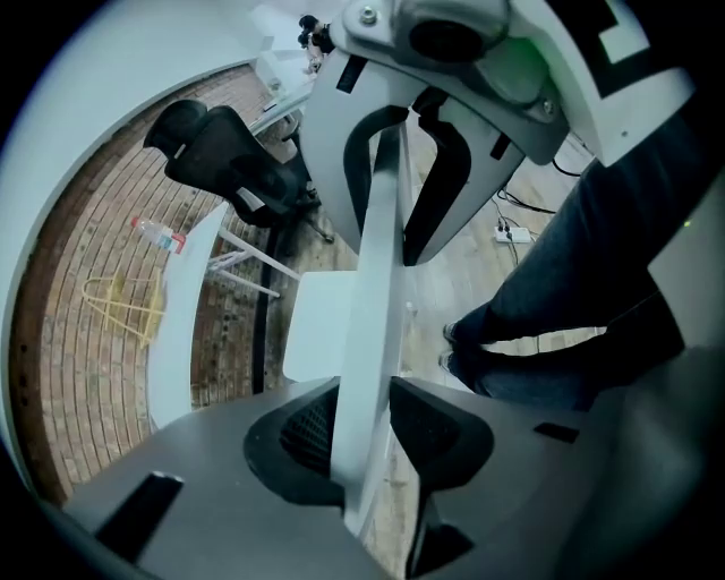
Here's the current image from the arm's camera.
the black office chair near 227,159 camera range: 0.504 meters
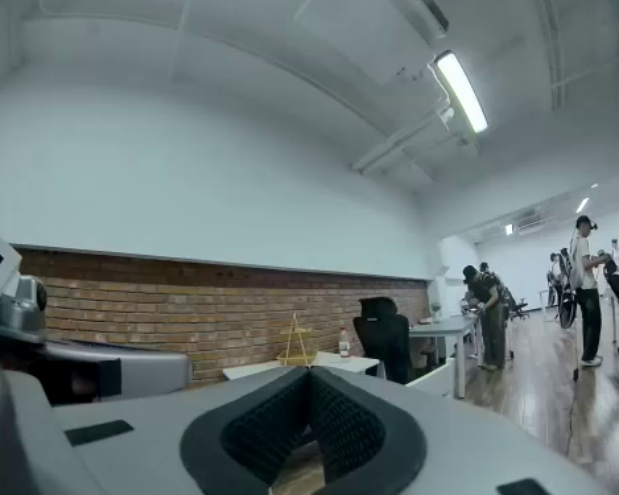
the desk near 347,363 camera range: 1.089 meters
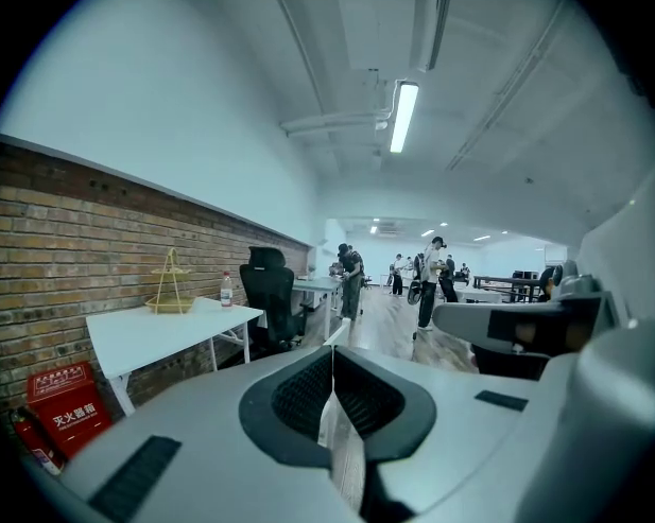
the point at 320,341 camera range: 2.011 meters
